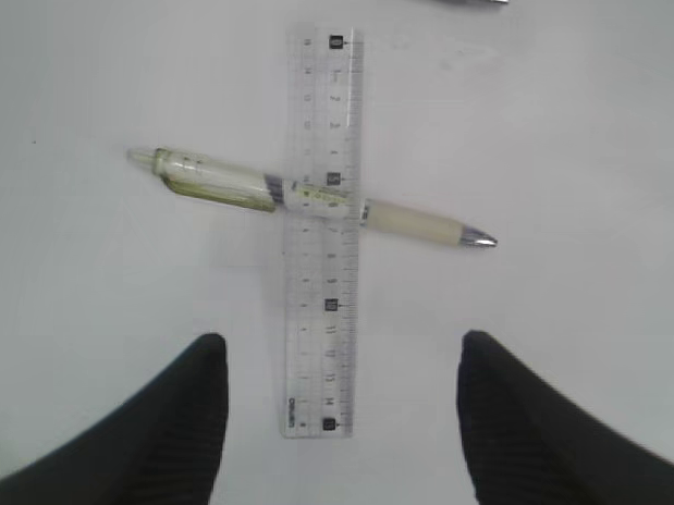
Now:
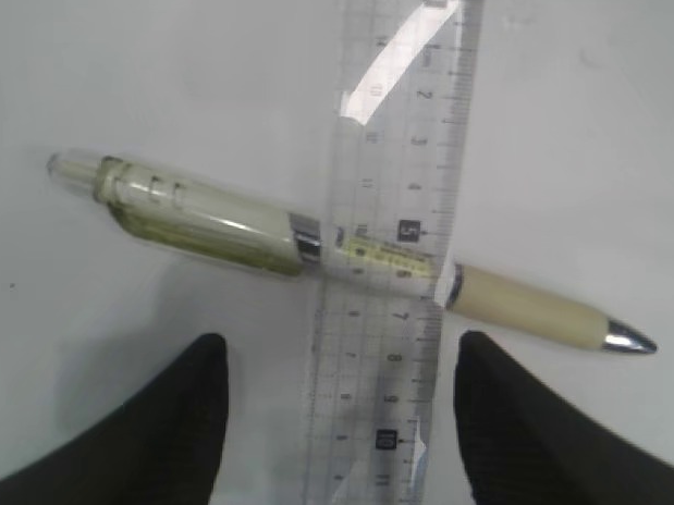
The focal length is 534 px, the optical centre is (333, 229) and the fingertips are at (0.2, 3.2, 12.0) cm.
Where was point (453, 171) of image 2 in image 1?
[356, 141]
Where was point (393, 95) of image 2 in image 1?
[317, 100]
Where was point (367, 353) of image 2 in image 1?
[315, 253]
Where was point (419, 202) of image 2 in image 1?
[338, 161]
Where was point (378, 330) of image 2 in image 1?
[320, 239]
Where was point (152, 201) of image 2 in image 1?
[185, 172]
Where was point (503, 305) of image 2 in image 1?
[394, 220]
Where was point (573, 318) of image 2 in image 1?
[439, 226]
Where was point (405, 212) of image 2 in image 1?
[330, 167]
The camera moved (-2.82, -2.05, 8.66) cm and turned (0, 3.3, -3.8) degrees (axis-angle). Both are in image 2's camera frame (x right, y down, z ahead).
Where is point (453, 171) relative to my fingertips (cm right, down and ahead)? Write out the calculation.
Match in image 1: (356, 141)
Lens distortion: small
Corrected for the turn = (356, 141) rotated by (0, -3.3, 3.8) degrees = (331, 142)
Parallax in x = 331 - 453 = -122 px
Pixels from centre = 331 - 333 = -2 px
Depth = (focal length * move right - pixels from centre * move ahead) / parallax = (534 * (-2.82) - (-2) * 8.66) / (-122) = (-1505.88 - (-17.32)) / (-122) = -1488.56 / (-122) = 12.2 cm
Right of the camera = (x - centre x) * depth / focal length = (453 - 333) * 12.2 / 534 = 2.7 cm
Down from the camera = (y - centre y) * depth / focal length = (171 - 229) * 12.2 / 534 = -1.3 cm
Offset = (right, down, depth) - fingertips = (2.7, -1.3, 12.2) - (0.2, 3.2, 12.0) = (2.5, -4.5, 0.2) cm
Would the fingertips close on that exact spot? no
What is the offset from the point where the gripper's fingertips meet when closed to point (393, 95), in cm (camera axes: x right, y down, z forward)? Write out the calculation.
Match in image 1: (317, 100)
Lens distortion: small
Corrected for the turn = (317, 100) rotated by (0, -3.3, 3.8) degrees = (295, 98)
Parallax in x = 295 - 393 = -98 px
Pixels from centre = 295 - 333 = -38 px
Depth = (focal length * move right - pixels from centre * move ahead) / parallax = (534 * (-2.82) - (-38) * 8.66) / (-98) = (-1505.88 - (-329.08)) / (-98) = -1176.8 / (-98) = 12.0 cm
Right of the camera = (x - centre x) * depth / focal length = (393 - 333) * 12.0 / 534 = 1.3 cm
Down from the camera = (y - centre y) * depth / focal length = (95 - 229) * 12.0 / 534 = -3.0 cm
Offset = (right, down, depth) - fingertips = (1.3, -3.0, 12.0) - (0.2, 3.2, 12.0) = (1.1, -6.2, 0.0) cm
Would the fingertips close on that exact spot? no
